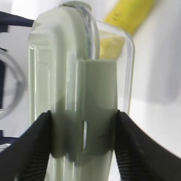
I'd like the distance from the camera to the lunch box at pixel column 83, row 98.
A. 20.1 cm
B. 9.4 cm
B
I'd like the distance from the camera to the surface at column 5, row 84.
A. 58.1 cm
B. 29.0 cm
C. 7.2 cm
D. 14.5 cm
B
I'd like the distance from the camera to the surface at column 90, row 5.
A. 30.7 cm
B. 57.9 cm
A
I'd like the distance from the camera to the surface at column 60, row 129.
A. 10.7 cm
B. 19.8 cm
A
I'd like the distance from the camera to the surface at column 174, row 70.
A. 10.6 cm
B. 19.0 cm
B
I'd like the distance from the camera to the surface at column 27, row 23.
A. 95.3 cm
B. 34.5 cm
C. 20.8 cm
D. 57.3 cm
B
